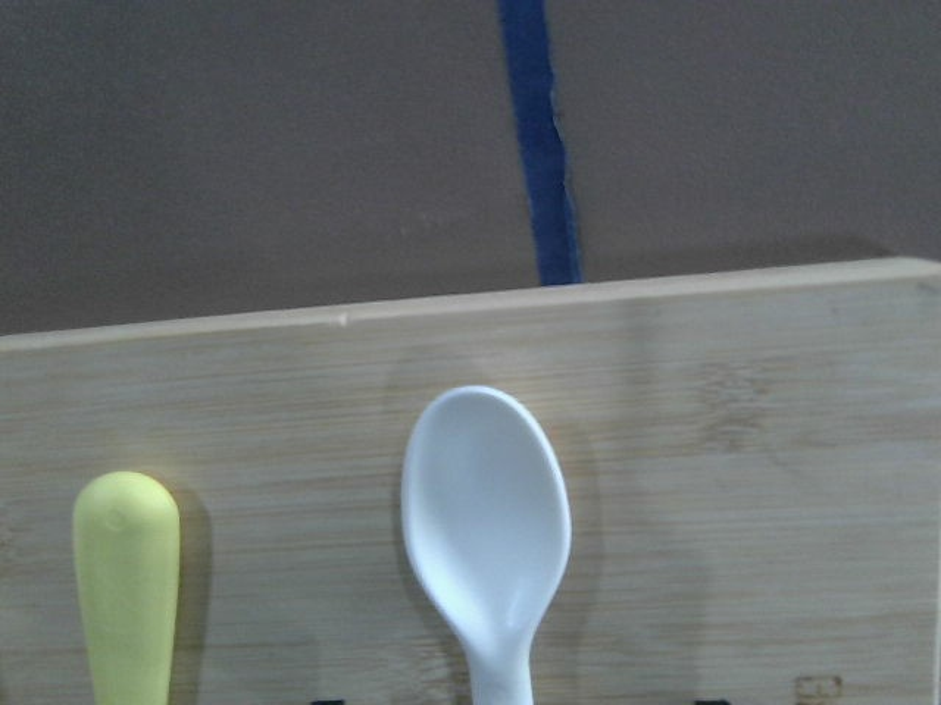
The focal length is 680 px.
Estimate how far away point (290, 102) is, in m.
0.149
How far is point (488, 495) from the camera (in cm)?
13.7
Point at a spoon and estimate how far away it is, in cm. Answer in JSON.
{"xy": [485, 503], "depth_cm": 13.7}
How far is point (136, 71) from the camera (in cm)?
15.0
